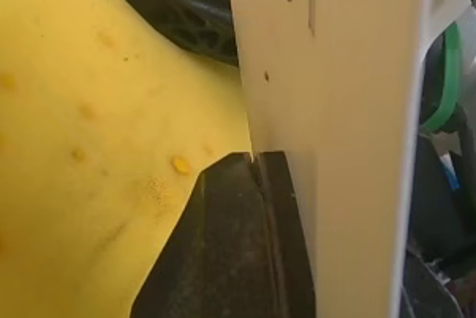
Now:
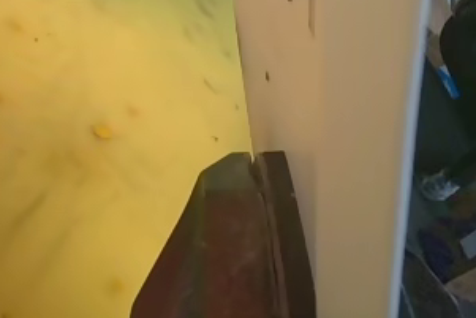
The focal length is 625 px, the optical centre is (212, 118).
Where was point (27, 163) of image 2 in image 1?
[110, 186]
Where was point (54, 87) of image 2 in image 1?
[139, 111]
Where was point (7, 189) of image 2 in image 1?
[90, 210]
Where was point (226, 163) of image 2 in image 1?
on the gripper
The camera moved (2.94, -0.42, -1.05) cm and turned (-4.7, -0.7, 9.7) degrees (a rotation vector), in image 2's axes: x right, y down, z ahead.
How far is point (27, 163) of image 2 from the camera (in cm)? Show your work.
In image 1: (110, 186)
Lens distortion: small
Corrected for the turn = (110, 186) rotated by (4.7, 0.7, -9.7) degrees = (127, 150)
Parallax in x = 127 - 27 = 100 px
Pixels from centre = 127 - 212 = -85 px
Depth = (focal length * move right - pixels from centre * move ahead) / parallax = (625 * 2.94 - (-85) * (-1.05)) / 100 = (1837.5 - 89.25) / 100 = 1748.25 / 100 = 17.5 cm
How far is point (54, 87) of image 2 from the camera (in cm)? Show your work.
In image 1: (139, 111)
Lens distortion: small
Corrected for the turn = (139, 111) rotated by (4.7, 0.7, -9.7) degrees = (142, 72)
Parallax in x = 142 - 54 = 88 px
Pixels from centre = 142 - 212 = -70 px
Depth = (focal length * move right - pixels from centre * move ahead) / parallax = (625 * 2.94 - (-70) * (-1.05)) / 88 = (1837.5 - 73.5) / 88 = 1764 / 88 = 20.0 cm
